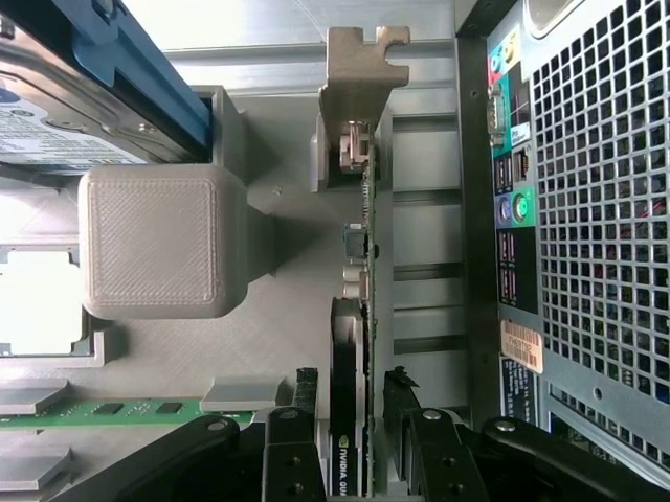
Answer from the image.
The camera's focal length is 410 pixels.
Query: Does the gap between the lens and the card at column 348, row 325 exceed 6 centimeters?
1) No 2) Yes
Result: 2
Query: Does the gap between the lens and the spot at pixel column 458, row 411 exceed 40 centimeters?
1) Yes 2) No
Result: 2
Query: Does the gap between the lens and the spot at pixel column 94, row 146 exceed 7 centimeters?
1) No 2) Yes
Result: 2
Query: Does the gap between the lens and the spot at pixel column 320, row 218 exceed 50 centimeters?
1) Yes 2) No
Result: 2
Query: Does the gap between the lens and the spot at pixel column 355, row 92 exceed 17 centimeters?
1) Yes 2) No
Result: 2
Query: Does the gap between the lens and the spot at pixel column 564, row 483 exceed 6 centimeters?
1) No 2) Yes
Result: 2
